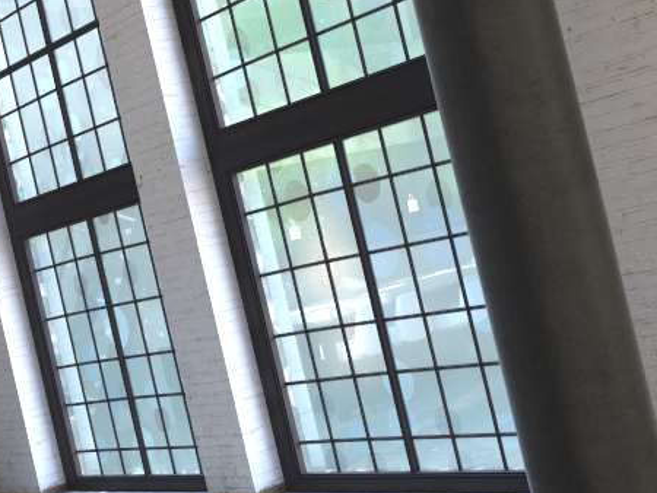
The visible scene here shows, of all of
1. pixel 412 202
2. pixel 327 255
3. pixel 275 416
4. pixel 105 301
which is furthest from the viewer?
pixel 105 301

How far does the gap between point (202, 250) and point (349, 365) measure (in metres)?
1.31

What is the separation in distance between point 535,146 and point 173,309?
4690 mm

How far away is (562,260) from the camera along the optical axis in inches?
190

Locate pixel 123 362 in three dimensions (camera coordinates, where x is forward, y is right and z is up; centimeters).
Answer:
(1021, -163, -92)

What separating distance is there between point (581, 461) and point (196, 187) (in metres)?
4.48

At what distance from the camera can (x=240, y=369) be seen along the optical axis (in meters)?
8.78

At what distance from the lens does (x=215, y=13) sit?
862 centimetres

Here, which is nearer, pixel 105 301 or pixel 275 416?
pixel 275 416

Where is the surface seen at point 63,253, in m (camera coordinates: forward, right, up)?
(10.63, -2.20, -0.05)

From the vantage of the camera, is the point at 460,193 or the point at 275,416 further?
the point at 275,416

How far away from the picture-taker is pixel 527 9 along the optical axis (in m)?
4.84

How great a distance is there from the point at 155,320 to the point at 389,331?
250 cm

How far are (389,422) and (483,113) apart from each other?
363cm

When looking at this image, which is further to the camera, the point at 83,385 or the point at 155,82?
the point at 83,385

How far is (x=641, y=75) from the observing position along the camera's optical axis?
5970mm

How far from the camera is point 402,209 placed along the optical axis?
25.2 ft

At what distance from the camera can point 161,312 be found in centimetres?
973

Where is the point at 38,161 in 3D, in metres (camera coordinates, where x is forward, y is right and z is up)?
(10.67, -2.42, 0.71)

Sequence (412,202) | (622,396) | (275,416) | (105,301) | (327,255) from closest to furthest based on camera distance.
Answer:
(622,396), (412,202), (327,255), (275,416), (105,301)

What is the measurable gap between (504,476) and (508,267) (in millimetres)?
2813

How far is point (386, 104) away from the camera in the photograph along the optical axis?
754 cm

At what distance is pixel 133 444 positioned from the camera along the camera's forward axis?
10.4 m
